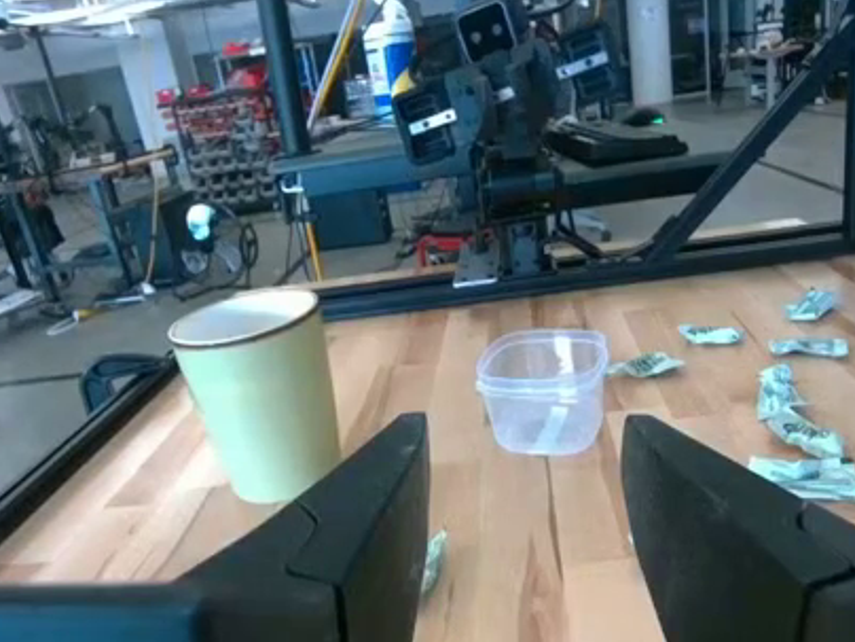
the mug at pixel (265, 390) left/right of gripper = left
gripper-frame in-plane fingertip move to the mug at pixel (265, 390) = left by 0.128 meters and down by 0.117 meters
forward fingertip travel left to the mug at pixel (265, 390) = 0.265 meters
